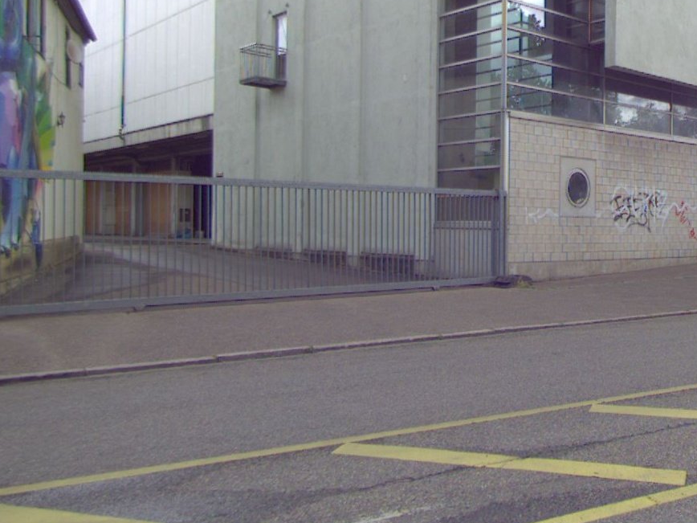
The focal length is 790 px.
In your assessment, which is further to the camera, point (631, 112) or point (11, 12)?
point (631, 112)

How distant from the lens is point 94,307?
41.2 feet

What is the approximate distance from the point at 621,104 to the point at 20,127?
44.8 feet

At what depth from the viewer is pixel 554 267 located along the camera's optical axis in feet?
59.9

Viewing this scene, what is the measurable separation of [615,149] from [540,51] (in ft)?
10.1

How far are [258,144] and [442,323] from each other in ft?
54.2

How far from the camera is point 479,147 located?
90.9 ft

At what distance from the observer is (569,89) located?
1826 cm

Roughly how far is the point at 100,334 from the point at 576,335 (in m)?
5.75

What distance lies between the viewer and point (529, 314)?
37.8 ft

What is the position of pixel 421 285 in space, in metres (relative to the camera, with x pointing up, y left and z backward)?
(-0.46, -1.46, -15.59)

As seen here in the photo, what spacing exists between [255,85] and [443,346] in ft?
62.0

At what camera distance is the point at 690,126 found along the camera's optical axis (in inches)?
841

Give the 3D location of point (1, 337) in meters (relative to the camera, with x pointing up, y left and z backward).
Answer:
(-0.81, 3.90, -10.18)

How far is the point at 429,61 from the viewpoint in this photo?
18.9m

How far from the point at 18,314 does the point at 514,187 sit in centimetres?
1008

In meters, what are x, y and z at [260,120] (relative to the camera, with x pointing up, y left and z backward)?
(4.34, 2.70, -26.13)

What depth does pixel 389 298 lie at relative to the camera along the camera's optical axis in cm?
1345

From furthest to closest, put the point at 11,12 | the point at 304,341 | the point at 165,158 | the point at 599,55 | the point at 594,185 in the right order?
the point at 165,158 → the point at 594,185 → the point at 599,55 → the point at 11,12 → the point at 304,341

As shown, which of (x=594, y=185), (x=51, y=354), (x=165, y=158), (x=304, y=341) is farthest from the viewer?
(x=165, y=158)

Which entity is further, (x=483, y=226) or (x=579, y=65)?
(x=579, y=65)

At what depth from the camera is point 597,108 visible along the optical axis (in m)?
18.9
